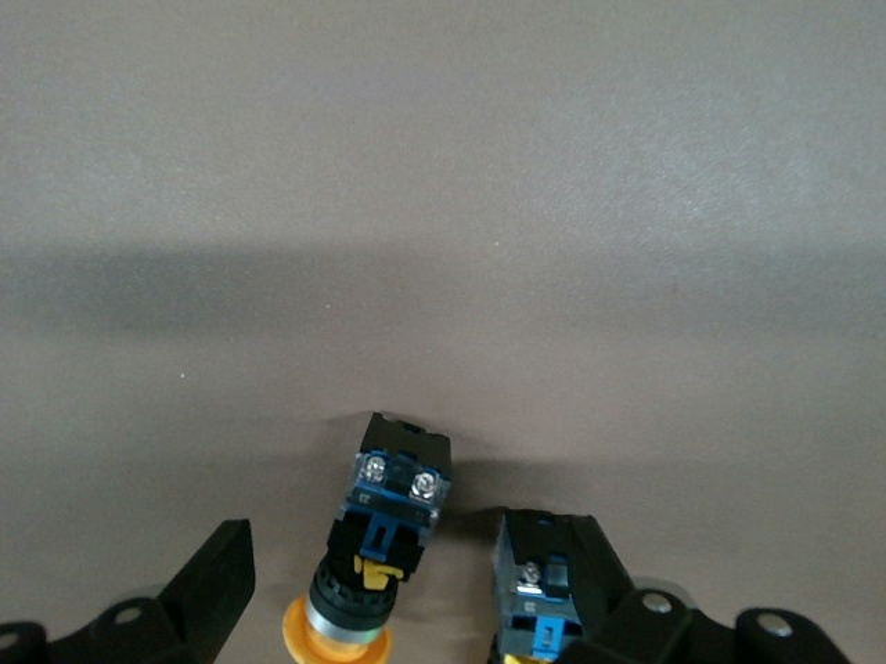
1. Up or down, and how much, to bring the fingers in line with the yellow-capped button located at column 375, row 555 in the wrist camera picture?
down: 0.003 metres
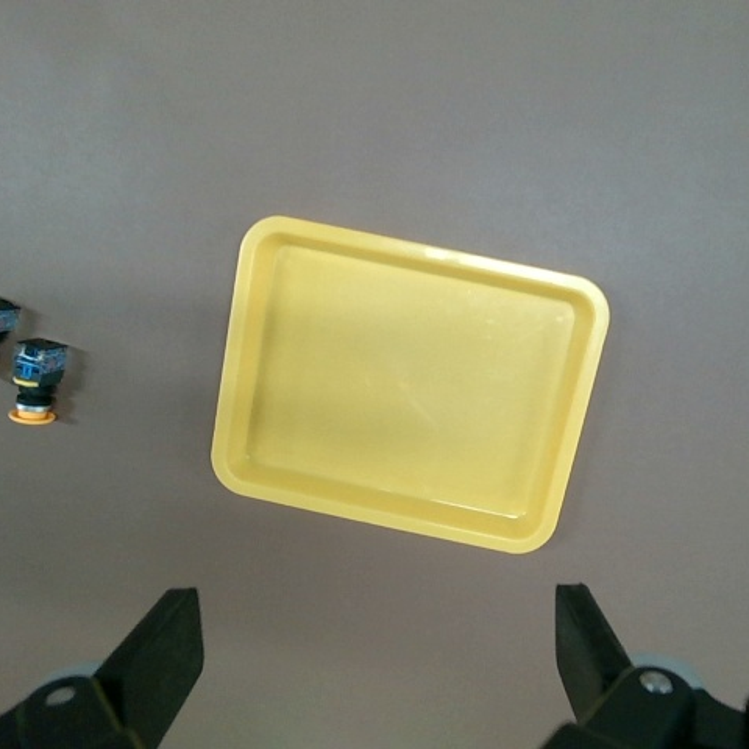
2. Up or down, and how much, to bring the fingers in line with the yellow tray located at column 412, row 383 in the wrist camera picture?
up: 0.006 metres
